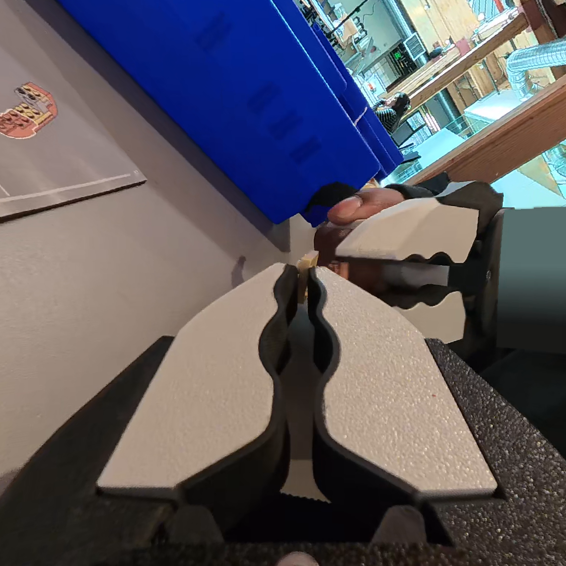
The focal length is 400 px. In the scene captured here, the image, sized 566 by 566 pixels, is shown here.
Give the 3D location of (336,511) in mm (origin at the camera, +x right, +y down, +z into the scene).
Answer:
(24, 101, 168)

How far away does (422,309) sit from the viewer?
17.3cm

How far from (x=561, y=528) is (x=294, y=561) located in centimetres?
3.9

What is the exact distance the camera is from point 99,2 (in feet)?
0.836

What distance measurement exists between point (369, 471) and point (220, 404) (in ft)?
0.098

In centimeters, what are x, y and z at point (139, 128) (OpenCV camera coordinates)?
(-8.7, -9.4, 25.9)

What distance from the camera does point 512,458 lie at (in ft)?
0.210

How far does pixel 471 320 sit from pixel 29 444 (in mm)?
202

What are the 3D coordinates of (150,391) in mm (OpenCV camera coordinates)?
(-26, 22, 80)

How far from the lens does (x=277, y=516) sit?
15.8 cm

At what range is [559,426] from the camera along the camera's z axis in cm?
25.4

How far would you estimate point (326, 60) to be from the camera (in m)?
0.449

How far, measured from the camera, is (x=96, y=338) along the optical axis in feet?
0.504

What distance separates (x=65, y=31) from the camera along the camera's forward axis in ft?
0.817

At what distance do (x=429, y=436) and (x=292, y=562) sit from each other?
33 millimetres

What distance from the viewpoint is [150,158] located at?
25.0 centimetres
